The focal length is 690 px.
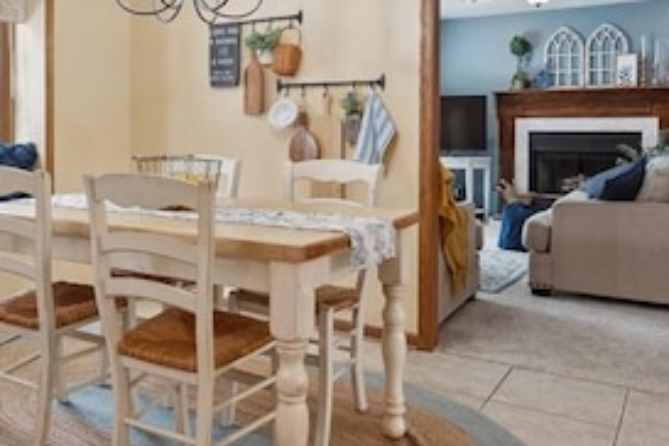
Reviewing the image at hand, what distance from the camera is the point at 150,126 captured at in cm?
421

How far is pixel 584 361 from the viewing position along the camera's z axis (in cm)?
348

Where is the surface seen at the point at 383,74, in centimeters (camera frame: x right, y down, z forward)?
(24, -77, 348)

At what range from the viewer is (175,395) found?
94.1 inches

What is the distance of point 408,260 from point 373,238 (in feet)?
4.58

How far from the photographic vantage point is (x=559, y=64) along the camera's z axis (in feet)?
25.6

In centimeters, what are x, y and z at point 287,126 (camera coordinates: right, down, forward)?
(-27, -54, 373)

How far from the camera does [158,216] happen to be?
7.72 feet

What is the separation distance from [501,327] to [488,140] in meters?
4.60

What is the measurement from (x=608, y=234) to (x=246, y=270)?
3.27 metres

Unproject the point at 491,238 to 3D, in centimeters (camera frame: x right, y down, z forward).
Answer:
(151, 11, 722)

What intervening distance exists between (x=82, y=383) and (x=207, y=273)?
139 cm

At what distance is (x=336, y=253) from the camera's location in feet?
6.47

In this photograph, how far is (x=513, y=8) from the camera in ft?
25.2

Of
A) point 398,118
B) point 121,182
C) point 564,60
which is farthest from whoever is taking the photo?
point 564,60

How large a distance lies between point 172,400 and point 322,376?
2.22 ft

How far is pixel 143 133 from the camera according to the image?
424 cm

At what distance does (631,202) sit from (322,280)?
126 inches

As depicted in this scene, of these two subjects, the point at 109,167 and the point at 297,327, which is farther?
the point at 109,167

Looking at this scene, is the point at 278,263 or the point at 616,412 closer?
the point at 278,263

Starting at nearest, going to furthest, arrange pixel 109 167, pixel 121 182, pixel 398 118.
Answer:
pixel 121 182, pixel 398 118, pixel 109 167

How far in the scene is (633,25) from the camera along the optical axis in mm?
7445
